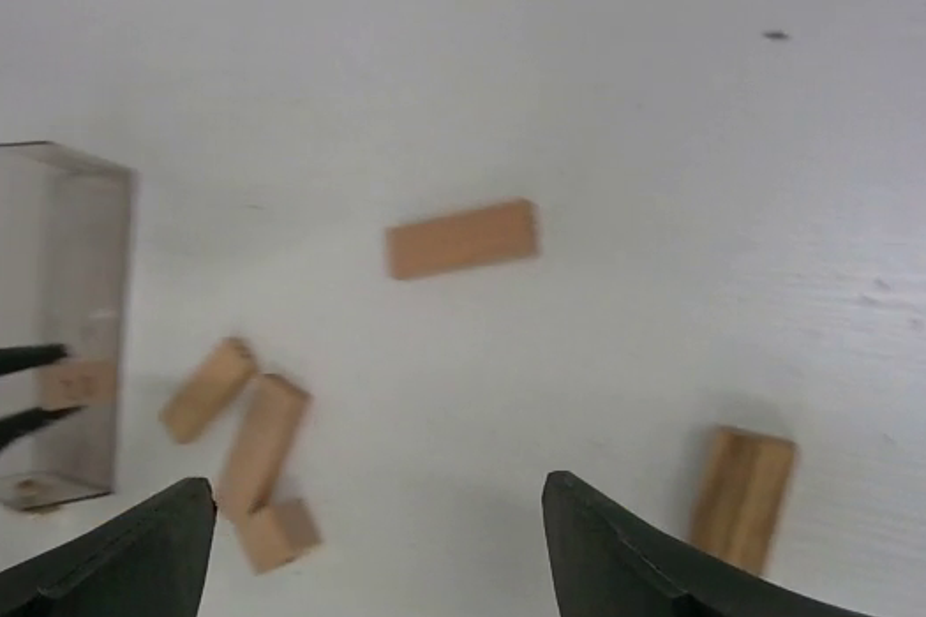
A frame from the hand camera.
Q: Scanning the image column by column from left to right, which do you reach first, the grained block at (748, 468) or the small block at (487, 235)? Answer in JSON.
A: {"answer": "the small block"}
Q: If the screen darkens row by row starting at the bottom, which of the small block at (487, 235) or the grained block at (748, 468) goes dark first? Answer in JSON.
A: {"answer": "the grained block"}
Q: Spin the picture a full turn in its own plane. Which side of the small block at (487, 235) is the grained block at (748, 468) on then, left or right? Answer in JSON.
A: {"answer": "right"}
